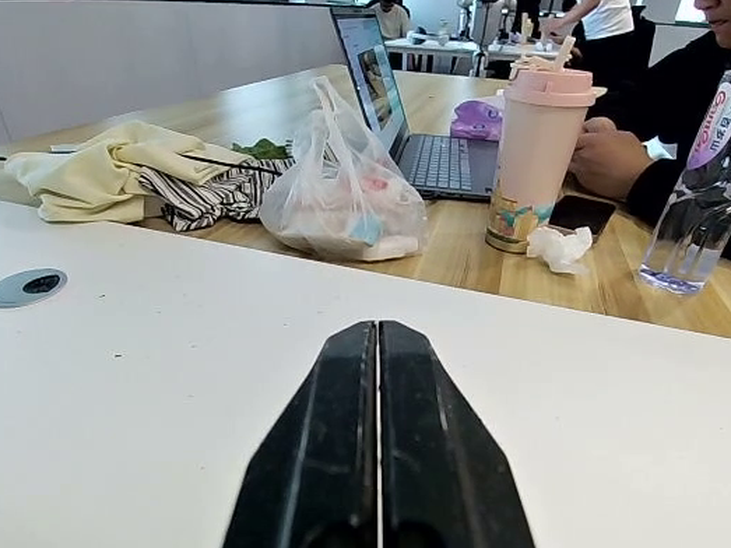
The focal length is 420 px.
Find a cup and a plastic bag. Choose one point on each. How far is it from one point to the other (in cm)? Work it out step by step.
Cup: pixel (537, 144), depth ≈ 43.1 cm
Plastic bag: pixel (343, 192), depth ≈ 45.6 cm
Gap across the image ≈ 20.2 cm
Depth gap = 45.6 − 43.1 = 2.5 cm
Total distance = √(gap across the image² + depth gap²) = √(20.2² + 2.5²) = 20.4 cm
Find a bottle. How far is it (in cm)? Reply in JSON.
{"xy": [720, 165], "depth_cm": 37.1}
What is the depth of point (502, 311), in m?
0.38
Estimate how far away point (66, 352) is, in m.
0.31
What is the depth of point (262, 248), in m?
0.50
